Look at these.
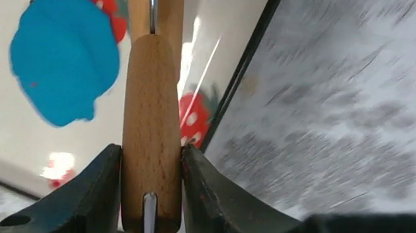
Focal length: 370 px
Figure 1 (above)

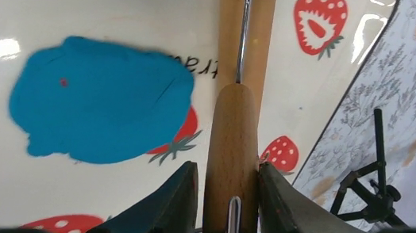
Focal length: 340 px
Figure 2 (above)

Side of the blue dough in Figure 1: left.
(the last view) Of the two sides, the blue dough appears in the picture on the left.
